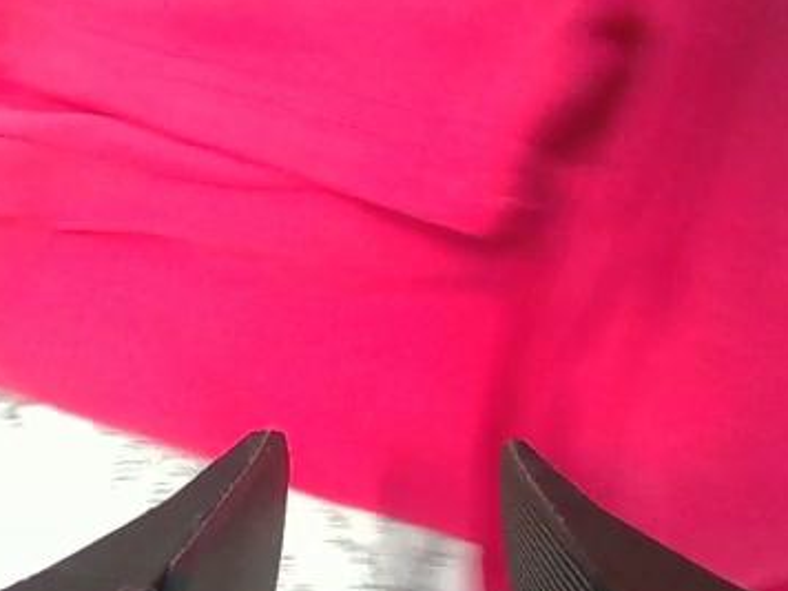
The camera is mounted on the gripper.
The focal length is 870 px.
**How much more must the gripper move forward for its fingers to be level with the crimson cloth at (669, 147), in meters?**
0.058 m forward.

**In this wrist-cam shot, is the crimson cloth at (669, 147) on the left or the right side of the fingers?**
Should be right.

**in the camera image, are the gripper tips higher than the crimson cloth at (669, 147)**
No.

